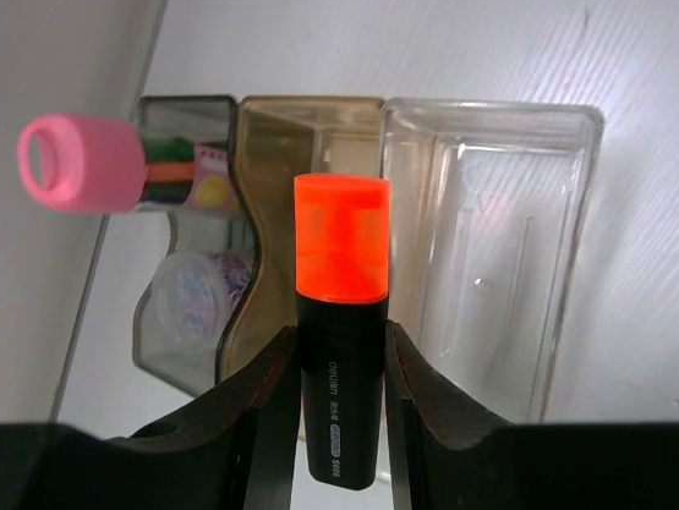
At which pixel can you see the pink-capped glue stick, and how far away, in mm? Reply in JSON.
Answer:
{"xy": [78, 163], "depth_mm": 202}

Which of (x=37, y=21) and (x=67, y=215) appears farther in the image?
(x=67, y=215)

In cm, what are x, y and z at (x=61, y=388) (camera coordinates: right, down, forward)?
(-27.4, 13.2, 48.2)

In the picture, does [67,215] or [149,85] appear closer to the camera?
[149,85]

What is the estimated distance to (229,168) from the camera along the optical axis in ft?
0.78

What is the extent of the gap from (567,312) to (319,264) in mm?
150

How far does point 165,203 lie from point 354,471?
15.5cm

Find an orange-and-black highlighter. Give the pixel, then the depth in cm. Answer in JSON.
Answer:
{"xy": [343, 294], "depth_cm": 12.9}

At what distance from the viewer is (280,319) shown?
28.9cm

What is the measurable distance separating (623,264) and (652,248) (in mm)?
13

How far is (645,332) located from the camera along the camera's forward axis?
20.8 cm

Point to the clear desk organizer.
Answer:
(556, 122)

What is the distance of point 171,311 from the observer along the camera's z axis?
0.28 meters

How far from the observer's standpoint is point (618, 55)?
0.677ft

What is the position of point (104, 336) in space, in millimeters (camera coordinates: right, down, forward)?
(-207, 73, 432)

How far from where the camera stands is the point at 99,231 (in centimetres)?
42.4

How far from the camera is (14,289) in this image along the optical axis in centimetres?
40.3

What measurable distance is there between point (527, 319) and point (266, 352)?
159 millimetres

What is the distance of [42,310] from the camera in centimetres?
43.4

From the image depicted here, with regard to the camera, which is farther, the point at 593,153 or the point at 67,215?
the point at 67,215
